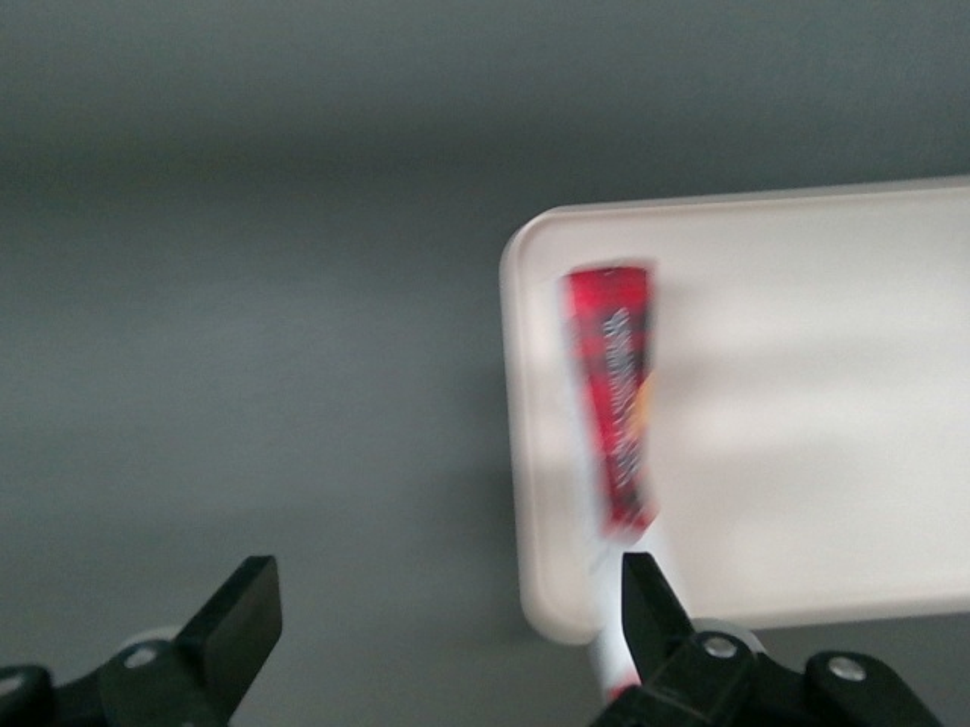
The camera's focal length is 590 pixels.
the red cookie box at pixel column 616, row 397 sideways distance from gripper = 72 millimeters right
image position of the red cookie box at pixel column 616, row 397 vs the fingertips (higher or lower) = higher
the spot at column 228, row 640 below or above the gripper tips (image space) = below
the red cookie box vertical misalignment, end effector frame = 21 millimeters up
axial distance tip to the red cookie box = 115 millimeters
